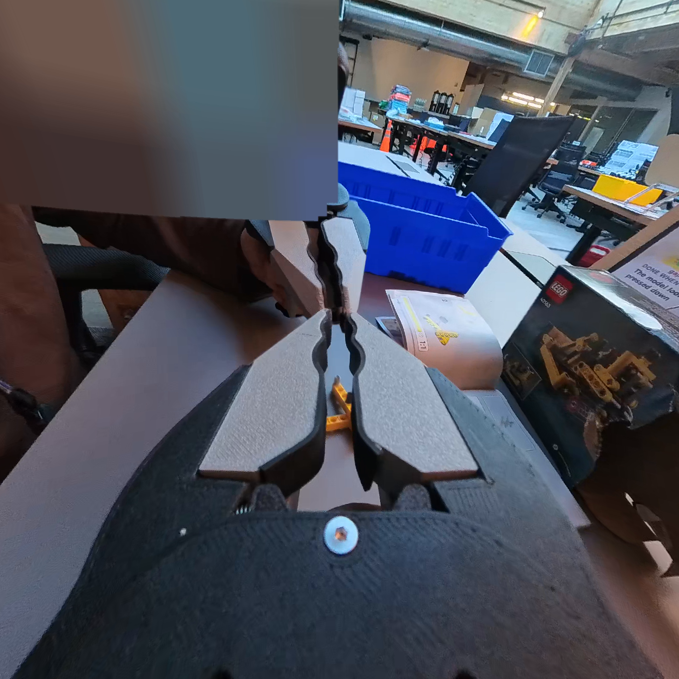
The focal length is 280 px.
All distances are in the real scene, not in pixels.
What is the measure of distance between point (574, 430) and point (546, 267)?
50.6 centimetres

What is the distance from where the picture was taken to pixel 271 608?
0.042 metres

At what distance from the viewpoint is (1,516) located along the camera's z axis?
0.487 feet

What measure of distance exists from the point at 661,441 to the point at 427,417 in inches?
7.77

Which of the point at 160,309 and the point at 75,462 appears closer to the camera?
the point at 75,462

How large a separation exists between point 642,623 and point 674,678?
2.1cm

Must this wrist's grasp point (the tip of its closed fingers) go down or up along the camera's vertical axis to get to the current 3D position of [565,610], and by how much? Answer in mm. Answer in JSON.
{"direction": "down", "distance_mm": 54}

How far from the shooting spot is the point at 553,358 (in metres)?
0.246

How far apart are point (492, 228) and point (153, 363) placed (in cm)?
45.5

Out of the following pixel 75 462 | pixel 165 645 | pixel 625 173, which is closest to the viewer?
pixel 165 645

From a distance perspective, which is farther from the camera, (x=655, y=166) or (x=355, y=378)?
(x=655, y=166)

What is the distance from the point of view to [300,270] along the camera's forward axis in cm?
16.8

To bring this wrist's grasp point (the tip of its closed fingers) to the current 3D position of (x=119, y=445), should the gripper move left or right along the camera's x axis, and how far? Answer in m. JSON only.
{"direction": "left", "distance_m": 0.142}

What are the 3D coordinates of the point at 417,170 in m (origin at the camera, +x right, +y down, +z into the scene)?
(0.394, -0.848, 1.433)

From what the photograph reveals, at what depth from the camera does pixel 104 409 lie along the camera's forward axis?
0.201m

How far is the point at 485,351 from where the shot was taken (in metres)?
0.276

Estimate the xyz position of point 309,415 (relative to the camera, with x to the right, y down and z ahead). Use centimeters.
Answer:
(-0.8, 2.1, 7.8)

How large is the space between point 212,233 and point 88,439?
0.677 feet

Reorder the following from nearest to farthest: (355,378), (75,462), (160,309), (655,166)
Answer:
(355,378) → (75,462) → (160,309) → (655,166)

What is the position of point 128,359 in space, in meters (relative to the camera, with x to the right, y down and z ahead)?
(-0.174, 0.017, 0.236)

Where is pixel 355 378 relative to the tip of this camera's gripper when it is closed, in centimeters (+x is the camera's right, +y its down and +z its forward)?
(0.6, 2.7, -5.8)

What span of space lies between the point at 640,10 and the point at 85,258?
826.1 cm

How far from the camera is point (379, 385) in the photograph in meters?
0.088

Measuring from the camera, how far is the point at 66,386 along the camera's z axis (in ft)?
0.868

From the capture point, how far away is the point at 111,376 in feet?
0.726

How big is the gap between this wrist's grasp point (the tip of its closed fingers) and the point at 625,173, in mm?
6198
